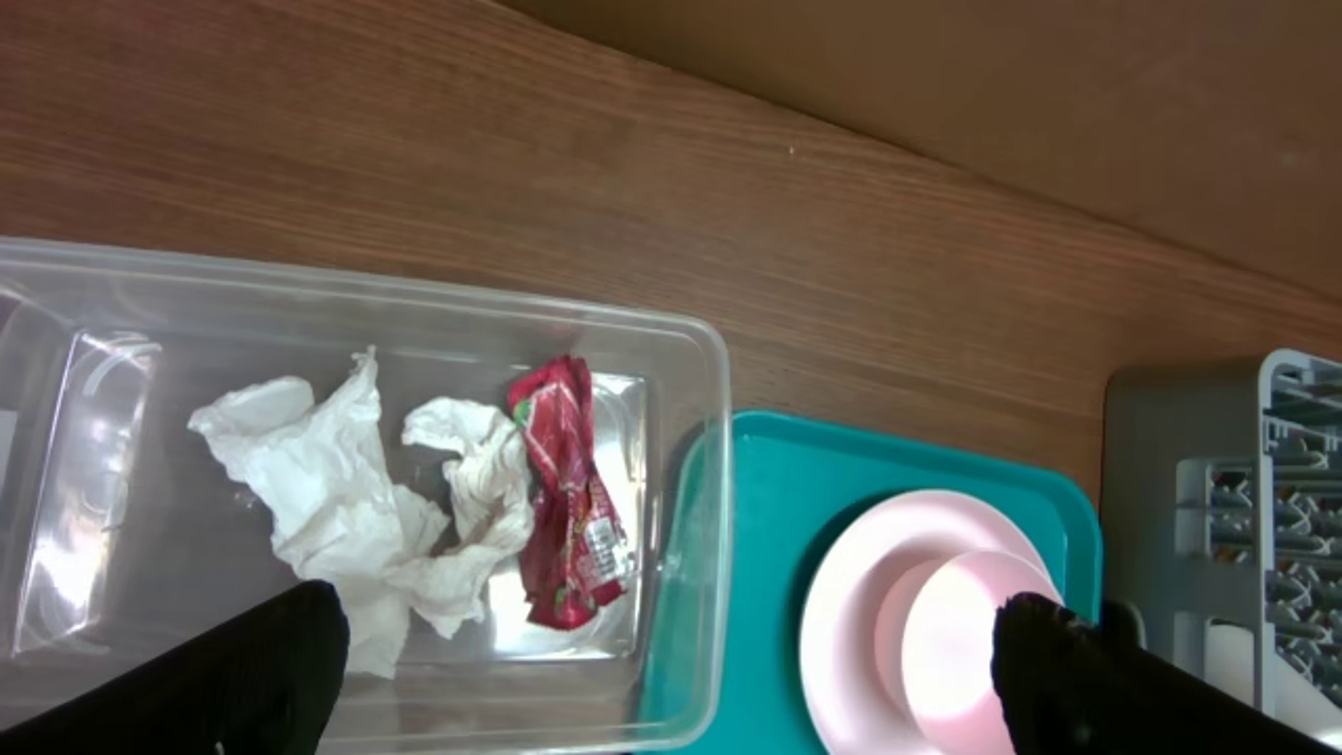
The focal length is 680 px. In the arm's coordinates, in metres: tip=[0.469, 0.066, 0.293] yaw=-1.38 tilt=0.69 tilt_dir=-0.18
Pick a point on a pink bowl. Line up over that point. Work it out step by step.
Pink bowl: at (944, 600)
Spot straight below the gripper: (523, 533)
Error right in the picture ≈ 0.235 m
Error up in the picture ≈ -0.037 m
Picture right, in the arm's axes = (cos(yaw), sin(yaw)) = (cos(-1.38), sin(-1.38)) = (0.190, -0.982)
Picture up, in the arm's axes = (-sin(yaw), cos(yaw)) = (0.982, 0.190)
Move = error right · picture right + error up · picture up = 0.235 · (0.190, -0.982) + (-0.037) · (0.982, 0.190) = (0.008, -0.238) m
Target = tip + move = (0.469, 0.066) + (0.008, -0.238) = (0.477, -0.172) m
Length of the move = √(0.008² + (-0.238)²) = 0.238 m
Lined up already (within 0.02 m)? 0.238 ≥ 0.02, so no
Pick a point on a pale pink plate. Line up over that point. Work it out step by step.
Pale pink plate: at (929, 525)
Spot straight below the gripper: (523, 533)
Error right in the picture ≈ 0.253 m
Error up in the picture ≈ 0.003 m
Picture right, in the arm's axes = (cos(yaw), sin(yaw)) = (cos(-1.38), sin(-1.38)) = (0.190, -0.982)
Picture up, in the arm's axes = (-sin(yaw), cos(yaw)) = (0.982, 0.190)
Move = error right · picture right + error up · picture up = 0.253 · (0.190, -0.982) + 0.003 · (0.982, 0.190) = (0.051, -0.248) m
Target = tip + move = (0.469, 0.066) + (0.051, -0.248) = (0.520, -0.182) m
Length of the move = √(0.051² + (-0.248)²) = 0.253 m
Lined up already (within 0.02 m)? 0.253 ≥ 0.02, so no
